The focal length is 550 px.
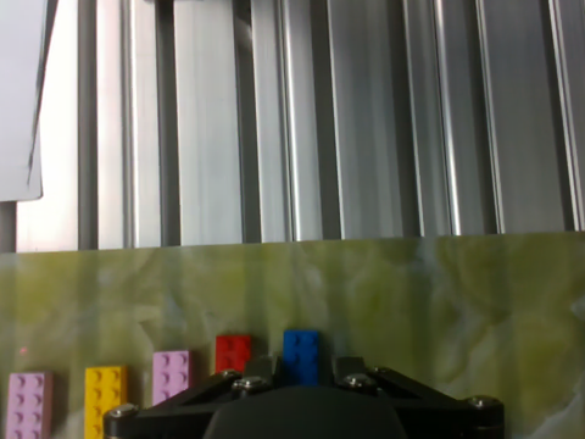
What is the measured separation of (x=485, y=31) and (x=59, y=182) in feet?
0.754

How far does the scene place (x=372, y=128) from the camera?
0.913 ft

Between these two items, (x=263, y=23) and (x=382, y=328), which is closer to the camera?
(x=382, y=328)

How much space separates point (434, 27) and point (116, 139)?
0.173 meters

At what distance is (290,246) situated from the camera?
27.1cm

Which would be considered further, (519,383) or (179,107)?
(179,107)

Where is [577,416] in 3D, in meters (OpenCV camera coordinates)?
(0.135, 0.093, 0.257)

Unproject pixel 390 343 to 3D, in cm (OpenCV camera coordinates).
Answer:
(4.7, 6.0, 26.4)

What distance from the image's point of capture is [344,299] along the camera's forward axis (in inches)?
10.52

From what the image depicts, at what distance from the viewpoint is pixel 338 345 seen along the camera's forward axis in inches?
10.42

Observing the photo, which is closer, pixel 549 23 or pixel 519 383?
pixel 519 383

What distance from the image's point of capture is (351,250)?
27.0 cm

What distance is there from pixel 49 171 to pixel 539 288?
0.813ft

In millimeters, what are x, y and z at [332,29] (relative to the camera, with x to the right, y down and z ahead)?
(21, -98, 285)

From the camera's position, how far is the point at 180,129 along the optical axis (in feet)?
0.921

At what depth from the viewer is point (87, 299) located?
0.270m

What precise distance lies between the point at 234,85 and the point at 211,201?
2.39 inches

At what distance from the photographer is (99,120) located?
28.2 cm

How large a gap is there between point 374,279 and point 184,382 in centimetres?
10.1

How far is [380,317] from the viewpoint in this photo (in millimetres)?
266

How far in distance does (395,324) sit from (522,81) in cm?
14.1
